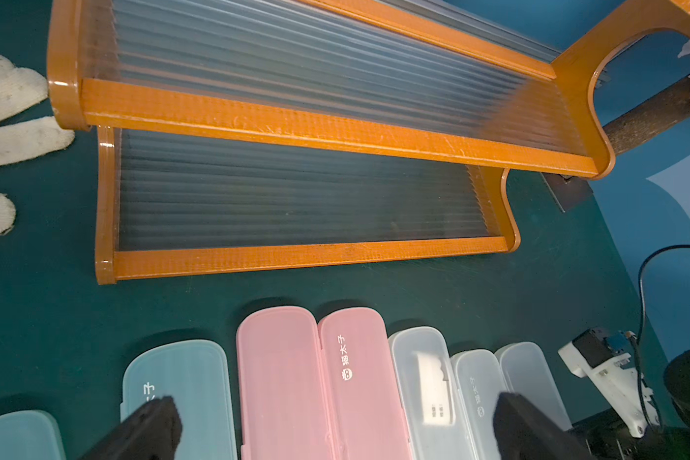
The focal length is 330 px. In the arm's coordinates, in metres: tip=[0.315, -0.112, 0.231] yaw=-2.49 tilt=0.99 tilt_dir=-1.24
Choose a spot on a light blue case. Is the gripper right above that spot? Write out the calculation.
Light blue case: pixel (180, 370)
Spot straight below the gripper: (223, 387)
Offset right in the picture ≈ -0.034 m
Offset up in the picture ≈ 0.011 m
Picture right, in the arm's axes = (cos(yaw), sin(yaw)) = (cos(-2.49), sin(-2.49)) = (-0.795, -0.606)
Picture up, in the arm's axes = (-sin(yaw), cos(yaw)) = (0.606, -0.795)
Move = offset right × picture right + offset up × picture up = -0.034 × (-0.795, -0.606) + 0.011 × (0.606, -0.795) = (0.034, 0.012) m
Goal = tip + move = (0.315, -0.112) + (0.034, 0.012) = (0.349, -0.100) m
Length of the move = √(0.034² + 0.012²) = 0.036 m
Lined up (within 0.02 m)? 0.036 ≥ 0.02, so no
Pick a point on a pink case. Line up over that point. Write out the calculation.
Pink case: pixel (324, 427)
Spot straight below the gripper: (223, 387)
Offset right in the picture ≈ 0.089 m
Offset up in the picture ≈ -0.030 m
Picture right, in the arm's axes = (cos(yaw), sin(yaw)) = (cos(-2.49), sin(-2.49)) = (-0.795, -0.606)
Picture up, in the arm's axes = (-sin(yaw), cos(yaw)) = (0.606, -0.795)
Move = offset right × picture right + offset up × picture up = 0.089 × (-0.795, -0.606) + (-0.030) × (0.606, -0.795) = (-0.089, -0.030) m
Goal = tip + move = (0.315, -0.112) + (-0.089, -0.030) = (0.226, -0.142) m
Length of the move = √((-0.089)² + (-0.030)²) = 0.094 m
Lined up already (within 0.02 m)? 0.094 ≥ 0.02, so no
